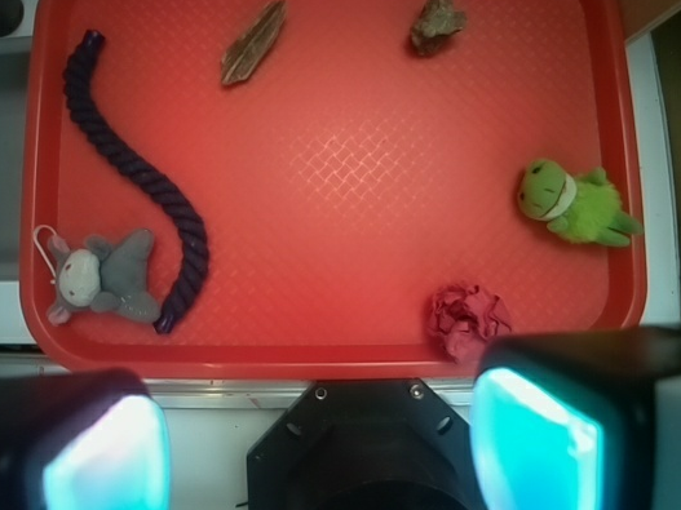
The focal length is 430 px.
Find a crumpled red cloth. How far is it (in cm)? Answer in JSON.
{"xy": [467, 316], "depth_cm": 26.0}
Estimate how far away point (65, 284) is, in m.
0.239
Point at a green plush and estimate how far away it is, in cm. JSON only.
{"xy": [569, 204], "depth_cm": 26.3}
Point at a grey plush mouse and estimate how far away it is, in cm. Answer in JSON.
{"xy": [101, 278], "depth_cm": 24.6}
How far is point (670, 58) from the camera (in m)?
0.295
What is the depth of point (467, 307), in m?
0.258
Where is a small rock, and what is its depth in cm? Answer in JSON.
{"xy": [437, 22], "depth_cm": 26.8}
